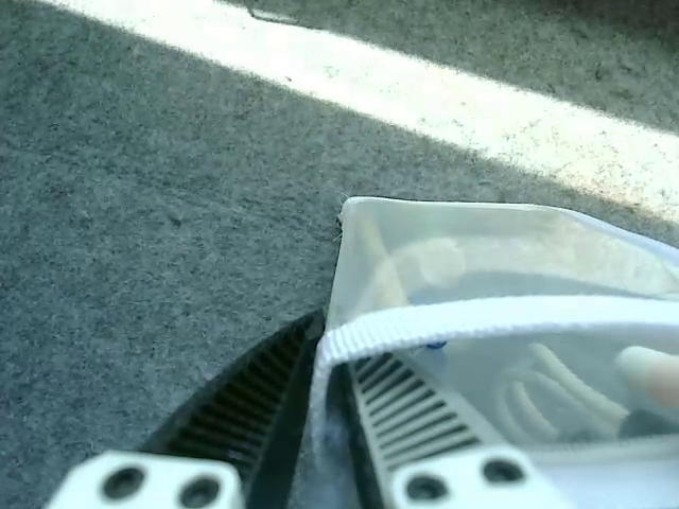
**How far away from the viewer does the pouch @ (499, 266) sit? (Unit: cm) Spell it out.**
twenty-eight centimetres

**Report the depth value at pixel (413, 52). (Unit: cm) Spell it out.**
thirty-one centimetres

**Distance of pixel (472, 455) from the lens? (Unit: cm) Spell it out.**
seven centimetres

